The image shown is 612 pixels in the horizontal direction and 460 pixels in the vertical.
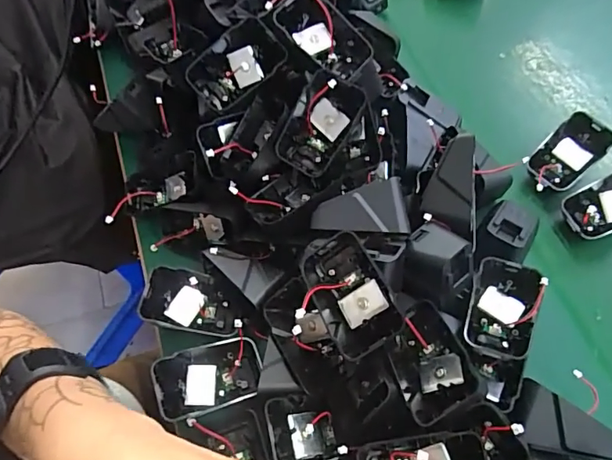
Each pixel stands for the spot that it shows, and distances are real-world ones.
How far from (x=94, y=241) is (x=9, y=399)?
14.93 inches

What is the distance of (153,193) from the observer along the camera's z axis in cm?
41.2

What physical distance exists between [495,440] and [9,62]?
0.686 meters

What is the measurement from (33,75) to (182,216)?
464 mm

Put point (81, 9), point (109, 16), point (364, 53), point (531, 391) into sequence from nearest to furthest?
point (531, 391) → point (364, 53) → point (109, 16) → point (81, 9)

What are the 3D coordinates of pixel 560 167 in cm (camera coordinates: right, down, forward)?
(22.3, -5.3, 40.5)

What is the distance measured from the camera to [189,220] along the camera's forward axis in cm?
39.3

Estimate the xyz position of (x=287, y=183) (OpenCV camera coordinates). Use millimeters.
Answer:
(-12, -34, 373)

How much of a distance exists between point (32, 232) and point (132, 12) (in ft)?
0.867

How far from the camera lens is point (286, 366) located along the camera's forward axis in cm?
30.5

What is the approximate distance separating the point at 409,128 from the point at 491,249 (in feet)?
0.416

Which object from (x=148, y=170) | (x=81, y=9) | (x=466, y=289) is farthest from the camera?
(x=81, y=9)

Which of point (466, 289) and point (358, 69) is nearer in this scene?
point (466, 289)

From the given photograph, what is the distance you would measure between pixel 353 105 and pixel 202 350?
20.1cm

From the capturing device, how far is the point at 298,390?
0.301m

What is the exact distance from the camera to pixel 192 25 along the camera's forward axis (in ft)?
1.430

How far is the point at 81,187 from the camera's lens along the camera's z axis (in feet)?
1.937

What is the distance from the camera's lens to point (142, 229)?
0.402m

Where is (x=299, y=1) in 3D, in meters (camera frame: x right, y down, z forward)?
(-0.002, -0.159, 0.355)

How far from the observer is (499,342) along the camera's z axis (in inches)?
12.23

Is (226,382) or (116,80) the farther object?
(116,80)

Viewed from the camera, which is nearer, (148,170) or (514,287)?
(514,287)

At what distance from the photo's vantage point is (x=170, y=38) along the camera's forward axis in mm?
454
